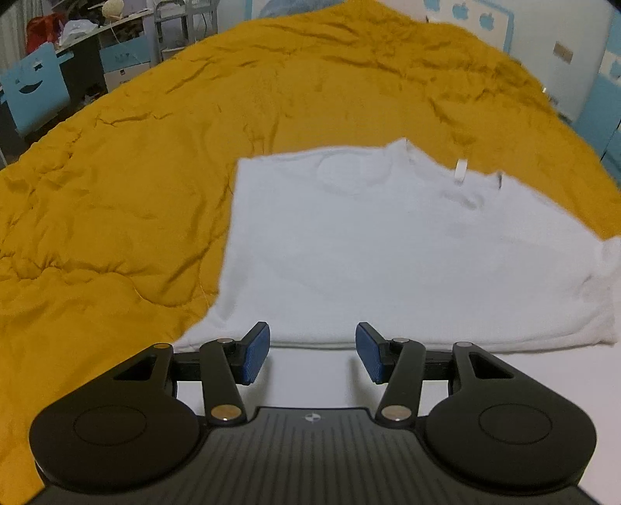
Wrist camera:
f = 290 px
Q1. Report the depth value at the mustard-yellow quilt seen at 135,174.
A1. ~0.292 m

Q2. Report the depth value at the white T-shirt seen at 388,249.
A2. ~0.238 m

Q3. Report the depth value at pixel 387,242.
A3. ~0.242 m

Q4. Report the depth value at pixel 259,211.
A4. ~0.254 m

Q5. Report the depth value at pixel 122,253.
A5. ~0.221 m

